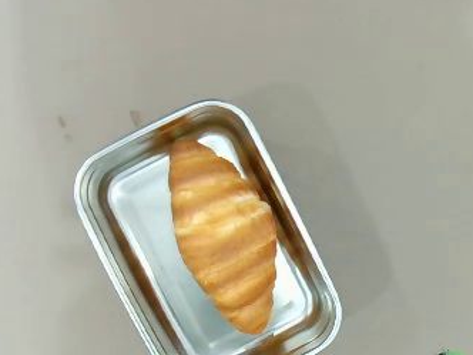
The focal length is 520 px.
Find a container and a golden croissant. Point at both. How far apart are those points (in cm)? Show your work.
Container: pixel (123, 201), depth ≈ 37.1 cm
Golden croissant: pixel (224, 223), depth ≈ 33.8 cm
Difference in the image plane ≈ 8.2 cm
Depth difference = 37.1 − 33.8 = 3.3 cm
Straight-line distance = √(difference in the image plane² + depth difference²) = √(8.2² + 3.3²) = 8.8 cm
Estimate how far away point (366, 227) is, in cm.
39.5
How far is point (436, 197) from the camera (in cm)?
40.2
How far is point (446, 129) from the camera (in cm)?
40.1
